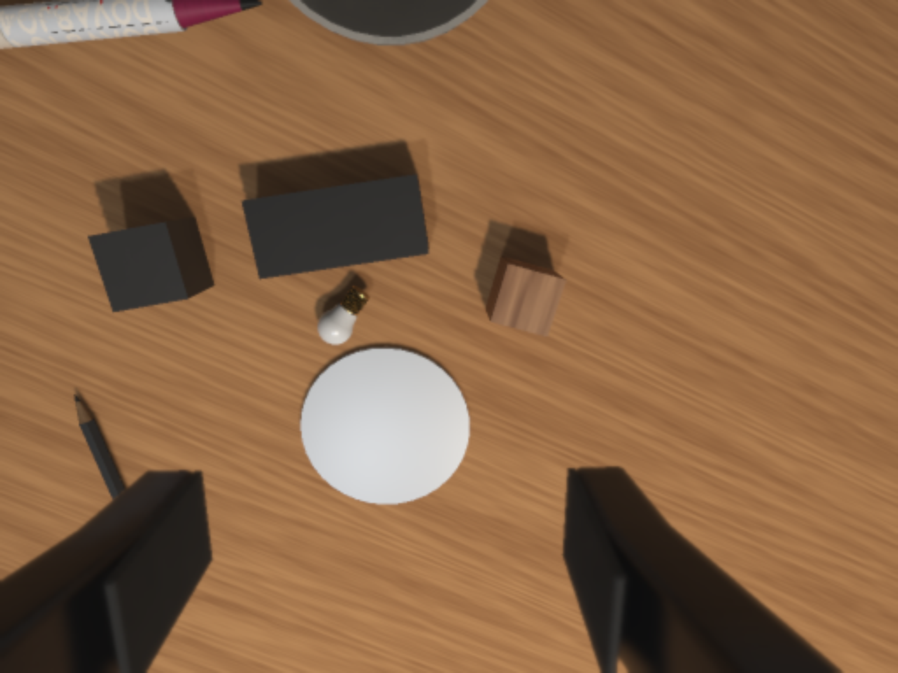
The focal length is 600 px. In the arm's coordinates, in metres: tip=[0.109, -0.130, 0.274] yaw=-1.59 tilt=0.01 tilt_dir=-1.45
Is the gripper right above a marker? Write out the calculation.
Marker: pixel (106, 18)
Going straight down, the gripper lands at: (415, 290)
Error right in the picture ≈ -0.143 m
Error up in the picture ≈ 0.132 m
Picture right, in the arm's axes = (cos(yaw), sin(yaw)) = (cos(-1.59), sin(-1.59)) = (-0.019, -1.000)
Picture up, in the arm's axes = (-sin(yaw), cos(yaw)) = (1.000, -0.019)
Move = error right · picture right + error up · picture up = -0.143 · (-0.019, -1.000) + 0.132 · (1.000, -0.019) = (0.135, 0.140) m
Target = tip + move = (0.109, -0.130) + (0.135, 0.140) = (0.244, 0.010) m
Length of the move = √(0.135² + 0.140²) = 0.194 m
Lined up (within 0.02 m)? 0.194 ≥ 0.02, so no
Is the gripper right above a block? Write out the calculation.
Block: pixel (337, 226)
Going straight down, the gripper lands at: (415, 290)
Error right in the picture ≈ -0.038 m
Error up in the picture ≈ 0.037 m
Picture right, in the arm's axes = (cos(yaw), sin(yaw)) = (cos(-1.59), sin(-1.59)) = (-0.019, -1.000)
Picture up, in the arm's axes = (-sin(yaw), cos(yaw)) = (1.000, -0.019)
Move = error right · picture right + error up · picture up = -0.038 · (-0.019, -1.000) + 0.037 · (1.000, -0.019) = (0.038, 0.037) m
Target = tip + move = (0.109, -0.130) + (0.038, 0.037) = (0.147, -0.093) m
Length of the move = √(0.038² + 0.037²) = 0.053 m
Lined up (within 0.02 m)? 0.053 ≥ 0.02, so no
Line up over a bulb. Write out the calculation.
Bulb: pixel (342, 318)
Going straight down, the gripper lands at: (415, 290)
Error right in the picture ≈ -0.039 m
Error up in the picture ≈ -0.012 m
Picture right, in the arm's axes = (cos(yaw), sin(yaw)) = (cos(-1.59), sin(-1.59)) = (-0.019, -1.000)
Picture up, in the arm's axes = (-sin(yaw), cos(yaw)) = (1.000, -0.019)
Move = error right · picture right + error up · picture up = -0.039 · (-0.019, -1.000) + (-0.012) · (1.000, -0.019) = (-0.011, 0.039) m
Target = tip + move = (0.109, -0.130) + (-0.011, 0.039) = (0.098, -0.091) m
Length of the move = √((-0.011)² + 0.039²) = 0.041 m
Lined up already (within 0.02 m)? 0.041 ≥ 0.02, so no
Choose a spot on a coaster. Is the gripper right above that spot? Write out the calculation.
Coaster: pixel (384, 425)
Going straight down, the gripper lands at: (415, 290)
Error right in the picture ≈ -0.018 m
Error up in the picture ≈ -0.079 m
Picture right, in the arm's axes = (cos(yaw), sin(yaw)) = (cos(-1.59), sin(-1.59)) = (-0.019, -1.000)
Picture up, in the arm's axes = (-sin(yaw), cos(yaw)) = (1.000, -0.019)
Move = error right · picture right + error up · picture up = -0.018 · (-0.019, -1.000) + (-0.079) · (1.000, -0.019) = (-0.079, 0.020) m
Target = tip + move = (0.109, -0.130) + (-0.079, 0.020) = (0.030, -0.110) m
Length of the move = √((-0.079)² + 0.020²) = 0.081 m
Lined up (within 0.02 m)? 0.081 ≥ 0.02, so no
